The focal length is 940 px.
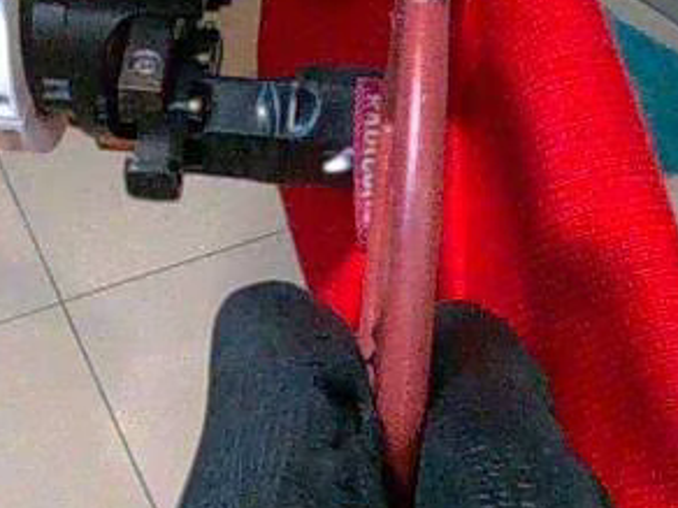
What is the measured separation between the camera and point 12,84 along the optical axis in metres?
0.197

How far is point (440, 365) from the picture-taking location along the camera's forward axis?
0.079 metres

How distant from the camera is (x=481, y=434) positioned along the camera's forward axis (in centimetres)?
6.9

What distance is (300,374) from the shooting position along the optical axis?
7.3 centimetres

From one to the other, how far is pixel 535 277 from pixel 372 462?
49mm

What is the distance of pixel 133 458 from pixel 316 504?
97.7cm

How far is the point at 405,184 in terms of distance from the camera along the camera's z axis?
0.247 feet

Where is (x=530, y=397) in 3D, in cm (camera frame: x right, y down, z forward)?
(1.5, 1.1, 7.6)

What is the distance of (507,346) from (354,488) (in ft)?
0.077

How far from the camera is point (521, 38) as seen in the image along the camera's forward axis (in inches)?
4.31

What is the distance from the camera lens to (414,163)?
0.076 metres

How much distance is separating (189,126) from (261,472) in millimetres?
145

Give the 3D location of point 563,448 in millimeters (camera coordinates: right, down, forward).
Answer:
(17, 15, 71)

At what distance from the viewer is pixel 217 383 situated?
77mm

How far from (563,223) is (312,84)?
4.01 inches

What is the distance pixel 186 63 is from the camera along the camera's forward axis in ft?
0.666

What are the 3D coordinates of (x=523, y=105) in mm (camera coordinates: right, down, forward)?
(21, -17, 109)

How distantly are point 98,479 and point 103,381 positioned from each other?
0.122 m
